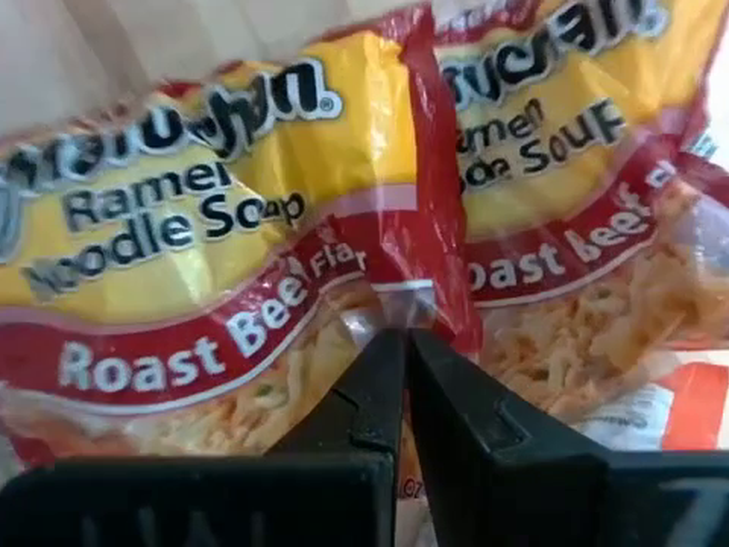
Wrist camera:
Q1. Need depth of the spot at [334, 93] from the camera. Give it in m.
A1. Approx. 0.102 meters.

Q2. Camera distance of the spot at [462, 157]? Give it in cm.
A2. Approx. 11.1 centimeters.

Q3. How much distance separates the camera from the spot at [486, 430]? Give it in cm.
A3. Approx. 6.5 centimeters.

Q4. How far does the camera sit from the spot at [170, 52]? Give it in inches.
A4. Approx. 5.7 inches.

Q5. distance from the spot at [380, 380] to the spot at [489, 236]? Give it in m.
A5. Approx. 0.047 meters.

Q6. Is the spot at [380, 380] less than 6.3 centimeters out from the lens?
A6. No.

